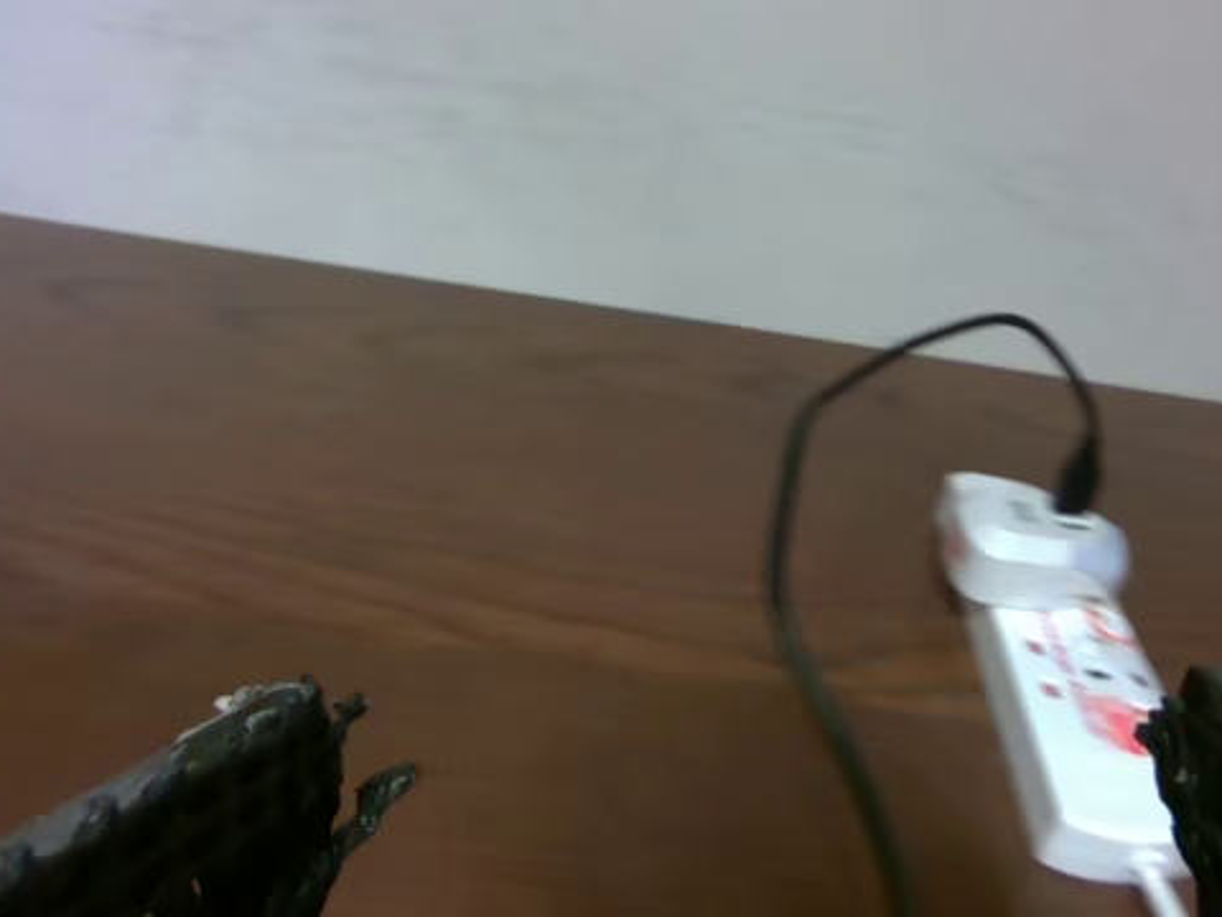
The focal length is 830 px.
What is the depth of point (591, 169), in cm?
56.7
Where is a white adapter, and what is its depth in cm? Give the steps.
Location: (1037, 564)
Endpoints: (992, 704), (1148, 666)
Span in the image = sqrt((1148 - 992)^2 + (704 - 666)^2) = 161 px
True span: about 6.7 cm
Distance = focal length * true span / span in the image = 830 * 6.7 / 161 = 34.5 cm
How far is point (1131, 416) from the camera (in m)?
0.58
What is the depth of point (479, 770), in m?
0.28
